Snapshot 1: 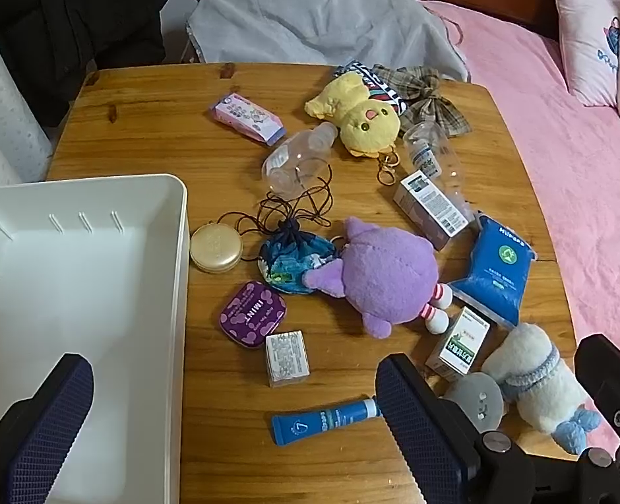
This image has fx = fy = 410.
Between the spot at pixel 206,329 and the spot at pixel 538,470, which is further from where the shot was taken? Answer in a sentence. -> Comparing how far the spot at pixel 538,470 and the spot at pixel 206,329 are from the camera, the farther is the spot at pixel 206,329.
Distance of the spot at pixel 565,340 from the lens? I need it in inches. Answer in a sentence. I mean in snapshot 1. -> The z-distance from the camera to the spot at pixel 565,340 is 16.4 inches.
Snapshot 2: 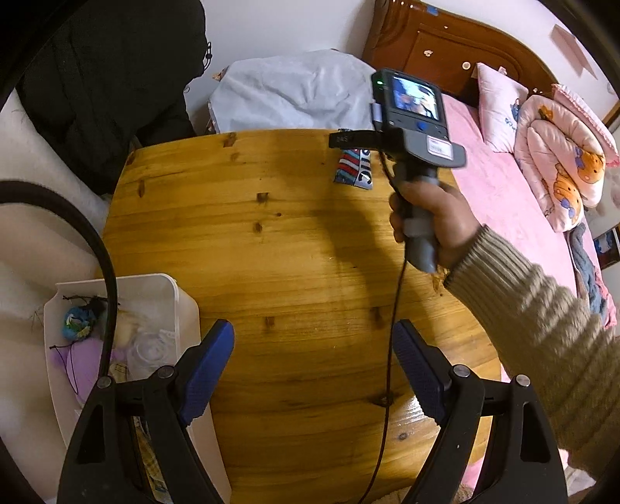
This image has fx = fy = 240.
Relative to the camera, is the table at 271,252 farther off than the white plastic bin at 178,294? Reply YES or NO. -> YES.
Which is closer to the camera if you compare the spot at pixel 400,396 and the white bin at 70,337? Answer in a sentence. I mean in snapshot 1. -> When the spot at pixel 400,396 and the white bin at 70,337 are compared by distance to the camera, the closer is the spot at pixel 400,396.
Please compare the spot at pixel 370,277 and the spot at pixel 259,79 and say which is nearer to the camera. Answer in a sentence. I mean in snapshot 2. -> Of the spot at pixel 370,277 and the spot at pixel 259,79, the camera is closer to the spot at pixel 370,277.
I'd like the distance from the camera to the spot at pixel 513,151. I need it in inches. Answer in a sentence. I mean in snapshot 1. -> The depth at the spot at pixel 513,151 is 21.8 inches.
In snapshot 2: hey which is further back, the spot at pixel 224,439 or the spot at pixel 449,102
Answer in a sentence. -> Between the spot at pixel 224,439 and the spot at pixel 449,102, the object deeper in the scene is the spot at pixel 449,102.
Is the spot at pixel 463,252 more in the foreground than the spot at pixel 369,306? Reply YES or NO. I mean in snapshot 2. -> YES.
